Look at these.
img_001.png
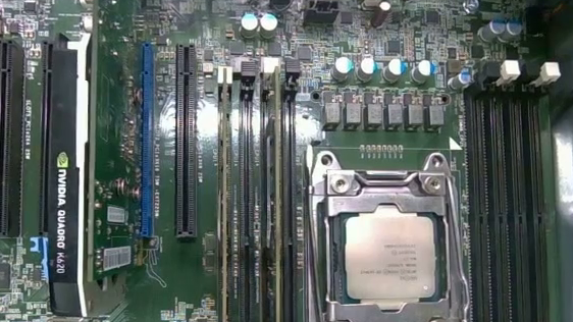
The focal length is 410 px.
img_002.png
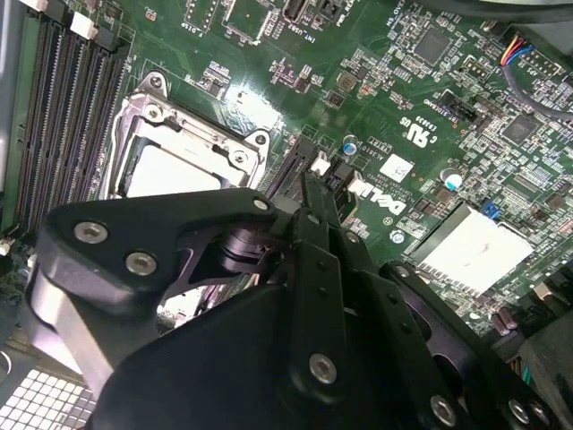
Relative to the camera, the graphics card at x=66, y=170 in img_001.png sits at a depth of 121 millimetres.
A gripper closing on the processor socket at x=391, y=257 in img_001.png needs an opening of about 44 millimetres.
